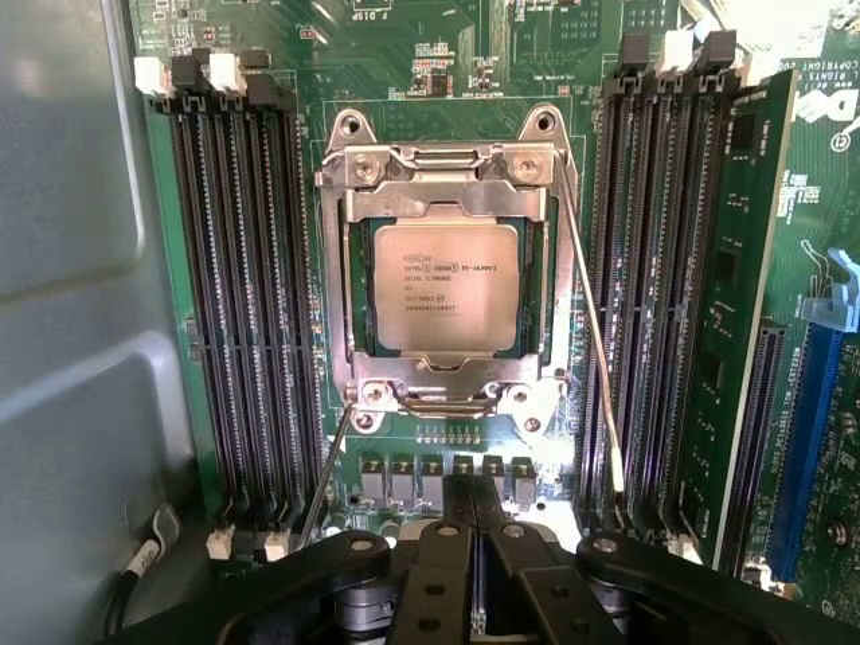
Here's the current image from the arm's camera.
Question: For a 3 cm opening, is the cpu narrow enough? Write 1 for yes and 0 for no.
Answer: 0

Question: The green card at [733, 309] is how far from the cpu at [446, 288] (cm)?
Answer: Around 7.8 cm, point to point.

